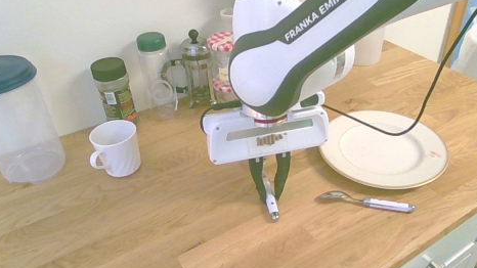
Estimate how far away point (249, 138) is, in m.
0.628
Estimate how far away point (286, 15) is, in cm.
52.0
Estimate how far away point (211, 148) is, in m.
0.619
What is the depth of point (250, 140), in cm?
63.0
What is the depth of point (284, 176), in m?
0.688
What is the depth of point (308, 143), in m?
0.662
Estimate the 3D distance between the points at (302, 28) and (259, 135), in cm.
26.2
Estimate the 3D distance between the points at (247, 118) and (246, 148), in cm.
5.3
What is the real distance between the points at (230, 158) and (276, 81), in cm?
23.4
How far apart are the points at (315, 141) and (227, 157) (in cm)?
14.8
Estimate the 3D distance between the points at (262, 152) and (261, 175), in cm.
4.7
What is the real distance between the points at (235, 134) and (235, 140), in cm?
1.0
